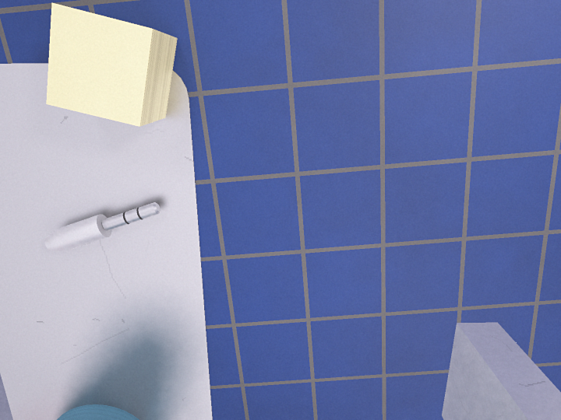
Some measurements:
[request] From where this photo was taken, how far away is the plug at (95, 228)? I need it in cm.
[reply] 19.7 centimeters
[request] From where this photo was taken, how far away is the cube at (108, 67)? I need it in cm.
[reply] 15.0 centimeters
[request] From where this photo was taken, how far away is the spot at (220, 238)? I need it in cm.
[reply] 21.2 centimeters
